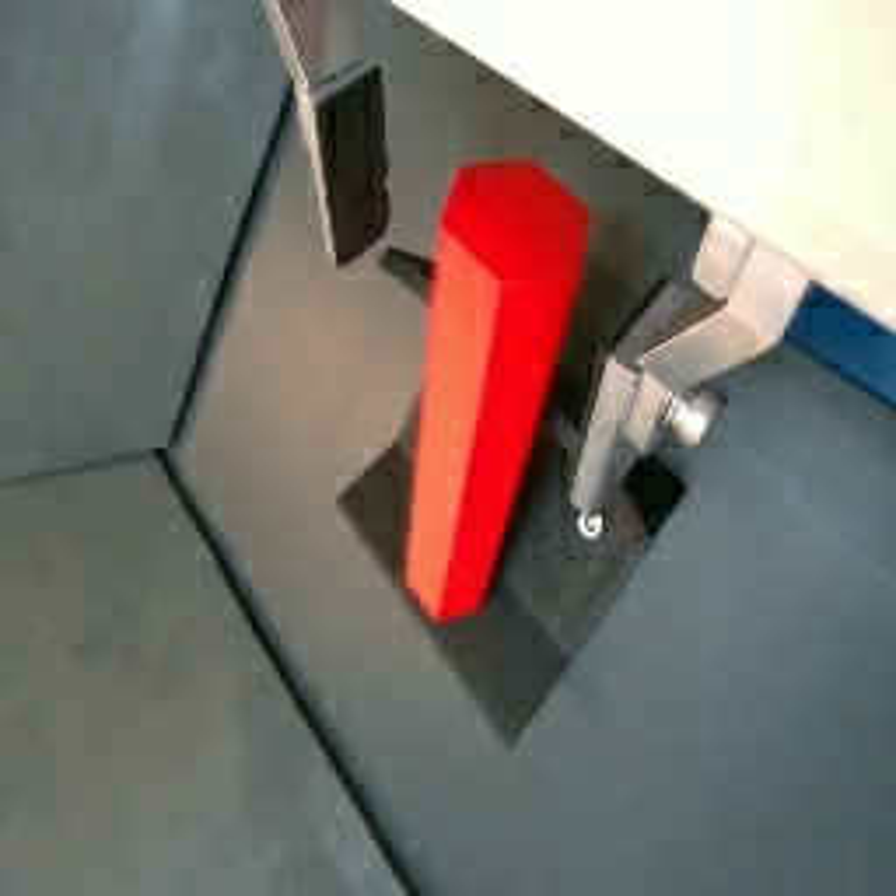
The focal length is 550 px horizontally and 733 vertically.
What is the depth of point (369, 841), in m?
0.311
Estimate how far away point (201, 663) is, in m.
0.350
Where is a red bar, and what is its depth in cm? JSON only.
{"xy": [512, 239], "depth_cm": 13.4}
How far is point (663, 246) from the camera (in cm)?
22.0
